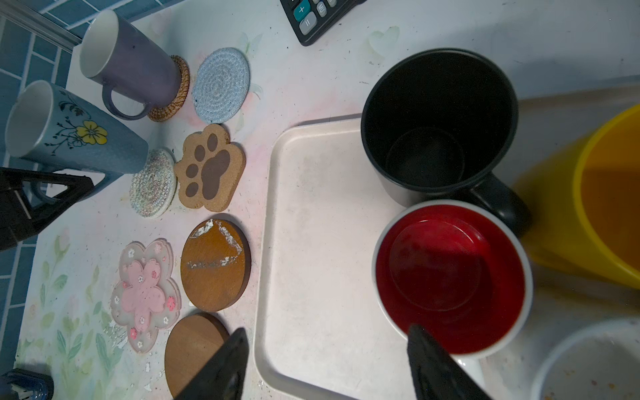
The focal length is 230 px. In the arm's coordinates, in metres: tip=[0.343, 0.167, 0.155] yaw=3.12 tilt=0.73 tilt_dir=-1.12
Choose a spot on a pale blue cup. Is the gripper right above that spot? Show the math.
Pale blue cup: at (76, 135)
Spot straight below the gripper: (376, 287)
Offset right in the picture ≈ -0.291 m
Offset up in the picture ≈ 0.148 m
Picture right, in the arm's axes = (cos(yaw), sin(yaw)) = (cos(3.12), sin(3.12)) = (-1.000, 0.022)
Picture up, in the arm's axes = (-sin(yaw), cos(yaw)) = (-0.022, -1.000)
Move = offset right * picture right + offset up * picture up = -0.291 * (-1.000, 0.022) + 0.148 * (-0.022, -1.000) = (0.288, -0.154) m
New position = tip + move = (0.343, 0.167) + (0.288, -0.154) = (0.631, 0.013) m
Length of the move = sqrt(0.288^2 + (-0.154)^2) = 0.327 m
Lined up (within 0.02 m)? 0.327 >= 0.02, so no
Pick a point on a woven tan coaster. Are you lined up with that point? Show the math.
Woven tan coaster: at (181, 95)
Spot straight below the gripper: (376, 287)
Offset right in the picture ≈ -0.297 m
Offset up in the picture ≈ 0.263 m
Picture right, in the arm's axes = (cos(yaw), sin(yaw)) = (cos(3.12), sin(3.12)) = (-1.000, 0.022)
Picture up, in the arm's axes = (-sin(yaw), cos(yaw)) = (-0.022, -1.000)
Move = offset right * picture right + offset up * picture up = -0.297 * (-1.000, 0.022) + 0.263 * (-0.022, -1.000) = (0.291, -0.270) m
New position = tip + move = (0.343, 0.167) + (0.291, -0.270) = (0.634, -0.103) m
Length of the move = sqrt(0.291^2 + (-0.270)^2) = 0.397 m
Lined up (within 0.02 m)? 0.397 >= 0.02, so no
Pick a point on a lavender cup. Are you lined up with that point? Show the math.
Lavender cup: at (132, 66)
Spot straight below the gripper: (376, 287)
Offset right in the picture ≈ -0.299 m
Offset up in the picture ≈ 0.261 m
Picture right, in the arm's axes = (cos(yaw), sin(yaw)) = (cos(3.12), sin(3.12)) = (-1.000, 0.022)
Picture up, in the arm's axes = (-sin(yaw), cos(yaw)) = (-0.022, -1.000)
Move = offset right * picture right + offset up * picture up = -0.299 * (-1.000, 0.022) + 0.261 * (-0.022, -1.000) = (0.293, -0.268) m
New position = tip + move = (0.343, 0.167) + (0.293, -0.268) = (0.636, -0.101) m
Length of the move = sqrt(0.293^2 + (-0.268)^2) = 0.397 m
Lined up (within 0.02 m)? 0.397 >= 0.02, so no
